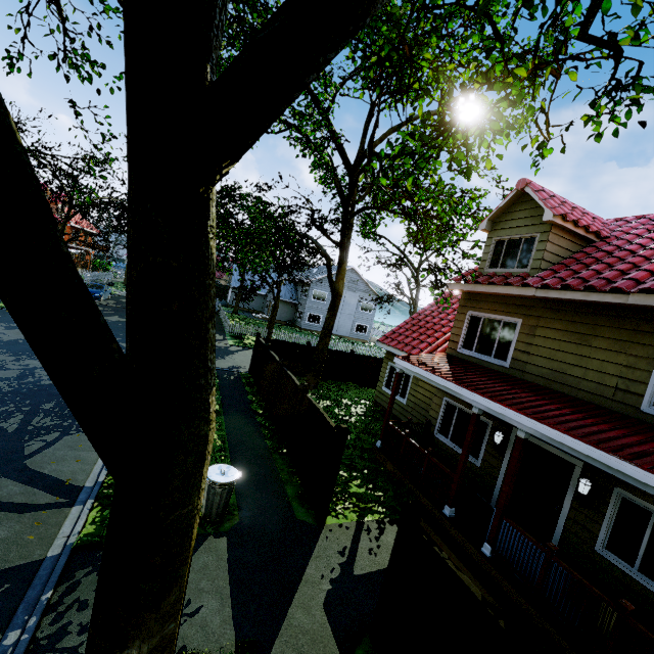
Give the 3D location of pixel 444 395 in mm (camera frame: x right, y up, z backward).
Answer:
(4003, -2360, -11188)

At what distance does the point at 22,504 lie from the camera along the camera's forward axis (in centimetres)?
609

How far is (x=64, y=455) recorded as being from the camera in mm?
7723

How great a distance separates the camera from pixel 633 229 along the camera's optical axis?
372 inches

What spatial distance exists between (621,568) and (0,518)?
1139 centimetres

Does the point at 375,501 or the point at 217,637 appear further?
the point at 375,501

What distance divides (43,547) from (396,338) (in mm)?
13229

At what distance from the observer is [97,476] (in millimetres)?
7305

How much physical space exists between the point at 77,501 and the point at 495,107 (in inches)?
405

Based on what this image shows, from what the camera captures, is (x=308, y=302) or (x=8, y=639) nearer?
(x=8, y=639)

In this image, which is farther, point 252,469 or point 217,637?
point 252,469

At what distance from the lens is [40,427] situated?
856cm

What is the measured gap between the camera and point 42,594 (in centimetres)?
468

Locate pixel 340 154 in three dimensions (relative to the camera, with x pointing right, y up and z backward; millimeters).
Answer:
(646, 8059, -15305)

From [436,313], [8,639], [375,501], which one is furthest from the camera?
[436,313]

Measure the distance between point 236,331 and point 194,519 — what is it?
28.0 m

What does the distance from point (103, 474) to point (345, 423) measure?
331 inches

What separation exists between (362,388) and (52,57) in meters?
17.7

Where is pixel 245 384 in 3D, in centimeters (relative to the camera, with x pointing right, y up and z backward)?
(-395, -281, -1591)

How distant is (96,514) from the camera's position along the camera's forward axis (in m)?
6.27

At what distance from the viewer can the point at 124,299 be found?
34.0m

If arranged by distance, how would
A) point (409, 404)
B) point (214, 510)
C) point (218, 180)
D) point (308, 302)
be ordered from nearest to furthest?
1. point (218, 180)
2. point (214, 510)
3. point (409, 404)
4. point (308, 302)

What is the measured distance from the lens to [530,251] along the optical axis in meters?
9.27
